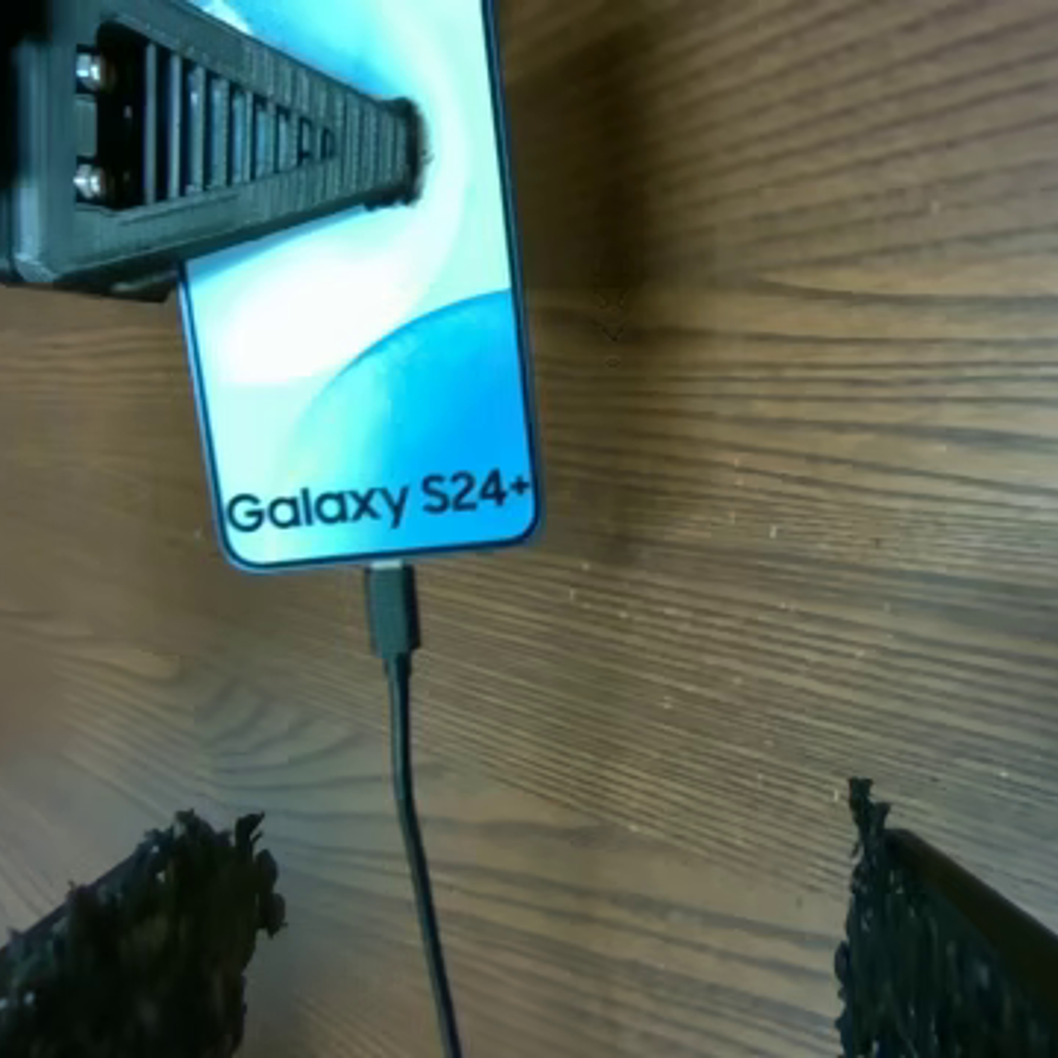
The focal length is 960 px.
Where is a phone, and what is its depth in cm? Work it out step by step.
Location: (357, 342)
Edges: (183, 291), (516, 257)
Size in the image = √((516 − 183)² + (291 − 257)²) = 335 px
Actual size ≈ 7.4 cm
Distance from the camera = focal length × actual size / size in the image = 960 × 7.4 / 335 = 21.2 cm
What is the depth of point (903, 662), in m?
0.234
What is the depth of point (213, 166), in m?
0.191
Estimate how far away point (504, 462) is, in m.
0.211
